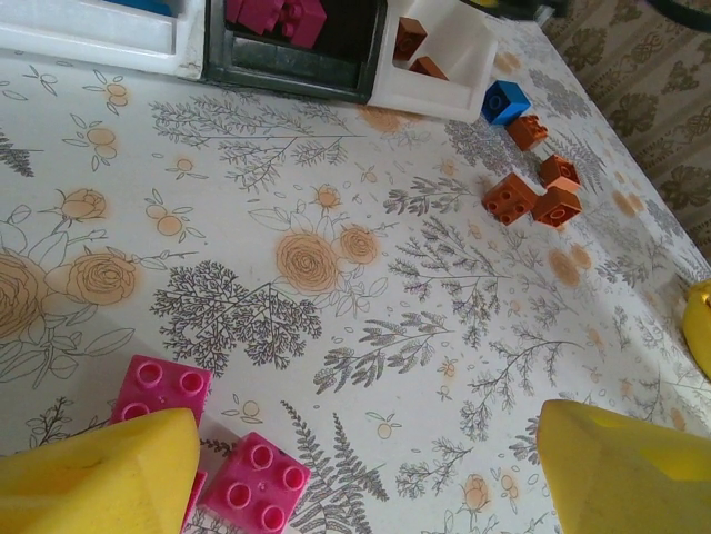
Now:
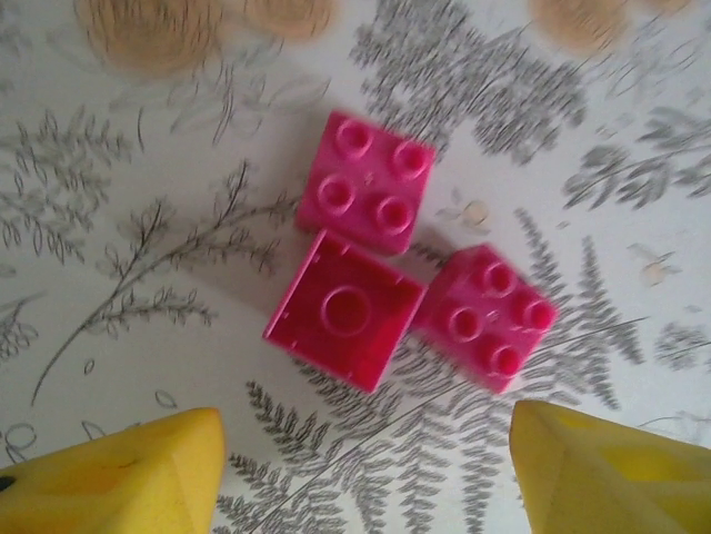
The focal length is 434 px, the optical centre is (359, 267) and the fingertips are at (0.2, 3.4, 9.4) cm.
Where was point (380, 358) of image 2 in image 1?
out of view
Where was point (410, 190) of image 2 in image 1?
[193, 403]
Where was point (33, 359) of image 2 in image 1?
out of view
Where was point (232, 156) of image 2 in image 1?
[50, 396]
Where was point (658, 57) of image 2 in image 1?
[363, 289]
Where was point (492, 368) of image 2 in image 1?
[263, 525]
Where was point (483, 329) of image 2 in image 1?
[253, 496]
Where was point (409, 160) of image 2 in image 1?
[191, 382]
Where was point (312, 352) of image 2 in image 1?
out of view
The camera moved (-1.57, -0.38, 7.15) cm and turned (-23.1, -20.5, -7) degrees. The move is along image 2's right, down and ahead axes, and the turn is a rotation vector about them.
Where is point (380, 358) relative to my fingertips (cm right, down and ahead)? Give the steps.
Same point in image 1: out of view, so can't triangulate
Depth by eye ≈ 11.0 cm
Right of the camera = (x − centre x) × depth / focal length = (380 − 359) × 11.0 / 434 = 0.5 cm
Down from the camera = (y − centre y) × depth / focal length = (358 − 267) × 11.0 / 434 = 2.3 cm
Offset = (right, down, depth) − fingertips = (0.5, 2.3, 11.0) − (0.2, 3.4, 9.4) = (0.3, -1.1, 1.6) cm
Would the fingertips close on that exact spot? no
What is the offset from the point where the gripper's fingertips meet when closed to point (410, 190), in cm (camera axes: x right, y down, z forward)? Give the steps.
Same point in image 1: (193, 403)
Lens distortion: small
Without the rotation = (193, 403) rotated by (23.1, 20.5, 7) degrees = (357, 209)
Shift in x = 357 − 410 = -53 px
Pixels from centre = 357 − 359 = -2 px
Depth = (focal length × move right − pixels from centre × move ahead) / shift = (434 × (-1.57) − (-2) × 7.15) / (-53) = (-681.38 − (-14.3)) / (-53) = -667.08 / (-53) = 12.6 cm
Right of the camera = (x − centre x) × depth / focal length = (410 − 359) × 12.6 / 434 = 1.5 cm
Down from the camera = (y − centre y) × depth / focal length = (190 − 267) × 12.6 / 434 = -2.2 cm
Offset = (right, down, depth) − fingertips = (1.5, -2.2, 12.6) − (0.2, 3.4, 9.4) = (1.3, -5.6, 3.2) cm
Would the fingertips close on that exact spot? no
